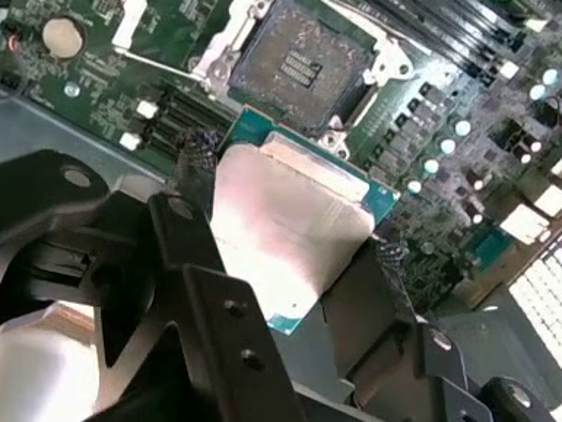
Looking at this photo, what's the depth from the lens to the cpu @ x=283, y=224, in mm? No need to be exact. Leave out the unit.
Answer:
145
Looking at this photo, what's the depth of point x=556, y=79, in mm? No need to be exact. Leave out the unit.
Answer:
323
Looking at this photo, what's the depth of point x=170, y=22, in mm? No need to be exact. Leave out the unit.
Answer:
302
